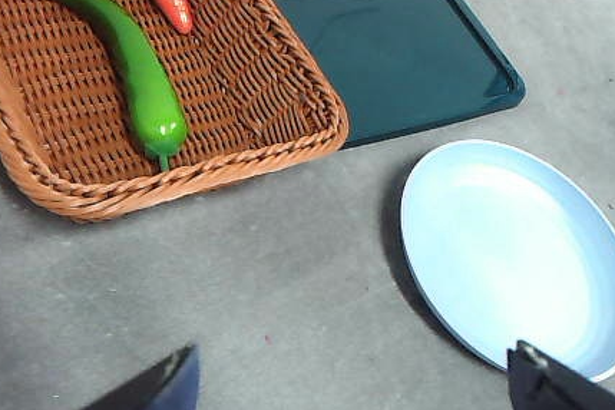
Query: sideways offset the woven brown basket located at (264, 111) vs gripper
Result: That's 6.1 cm to the left.
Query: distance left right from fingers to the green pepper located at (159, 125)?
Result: Around 11.1 cm to the left.
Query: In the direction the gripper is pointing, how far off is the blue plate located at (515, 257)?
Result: About 33.8 cm, forward only.
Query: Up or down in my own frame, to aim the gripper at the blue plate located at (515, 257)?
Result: Shift down.
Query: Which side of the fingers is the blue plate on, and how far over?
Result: It comes to 12.0 cm to the right.
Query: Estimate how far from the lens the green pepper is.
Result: About 37.0 cm.
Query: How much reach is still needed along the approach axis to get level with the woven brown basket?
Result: The woven brown basket is 31.9 cm ahead.
